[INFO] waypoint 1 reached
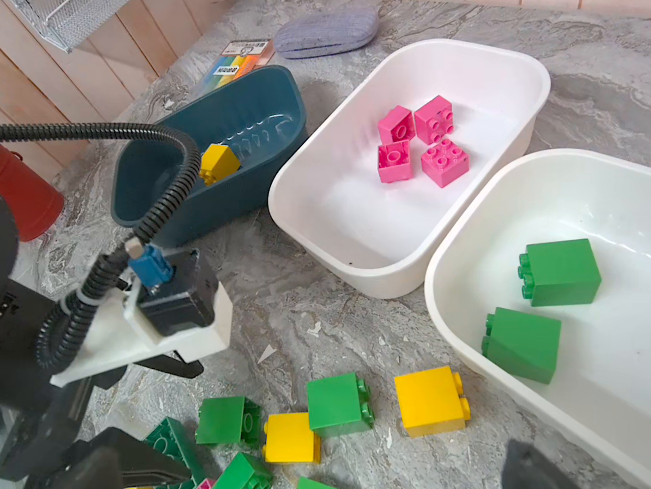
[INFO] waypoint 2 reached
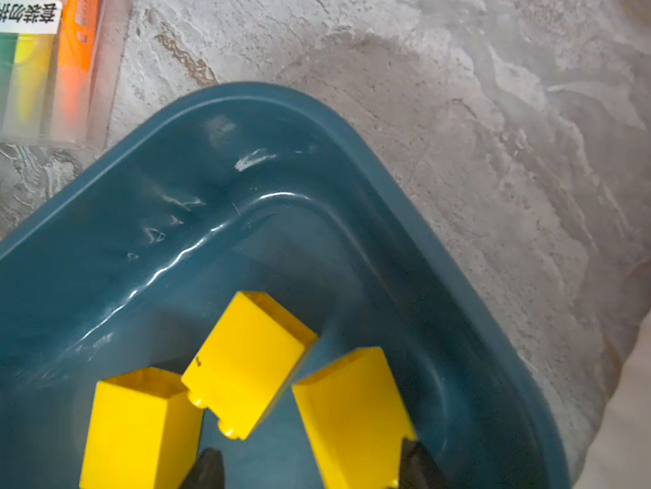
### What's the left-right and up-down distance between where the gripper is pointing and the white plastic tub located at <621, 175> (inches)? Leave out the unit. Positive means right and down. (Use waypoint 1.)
(+8.4, -0.4)

